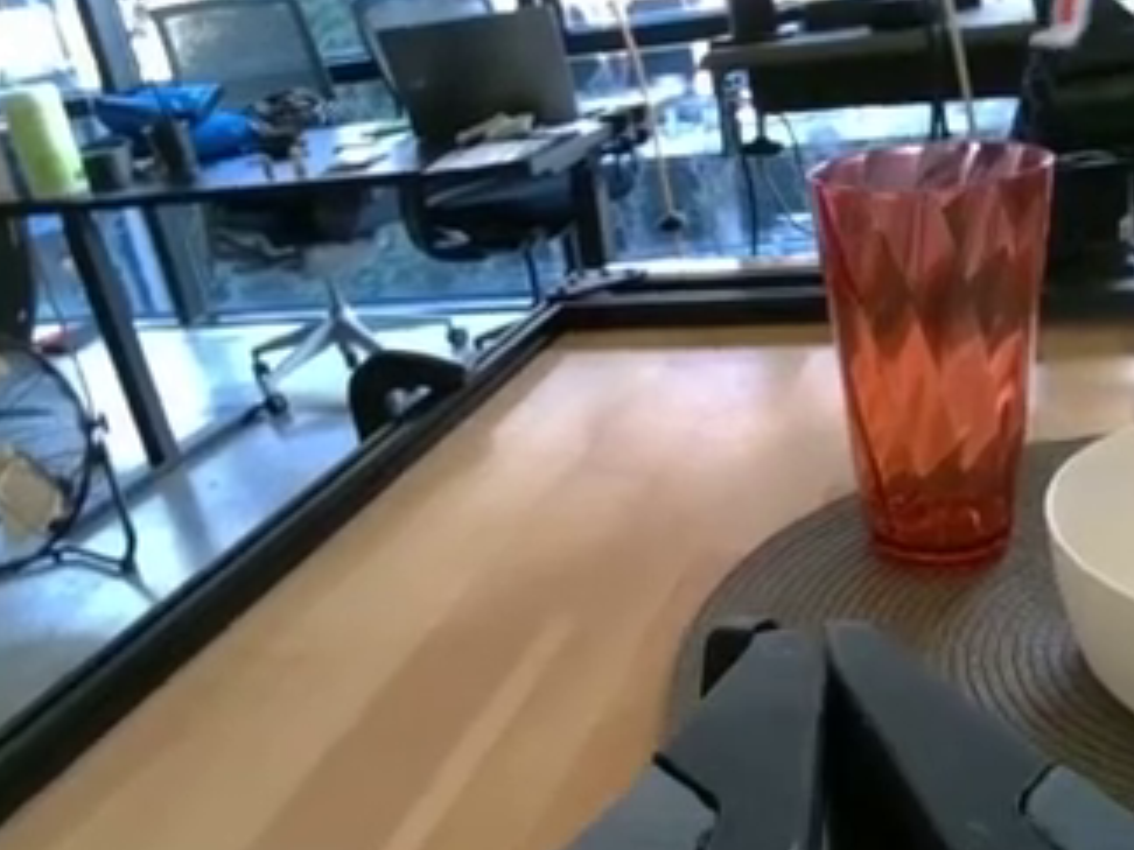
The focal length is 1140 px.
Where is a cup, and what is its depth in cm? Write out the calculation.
Location: (943, 334)
Endpoints: (932, 145), (932, 564)
Size in the image = 564 - 145 = 419 px
Physical size ≈ 16.7 cm
Depth = focal length × physical size / size in the image = 1140 × 16.7 / 419 = 45.4 cm
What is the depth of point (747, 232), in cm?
258.5
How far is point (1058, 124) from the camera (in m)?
0.668
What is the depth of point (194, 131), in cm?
223.0
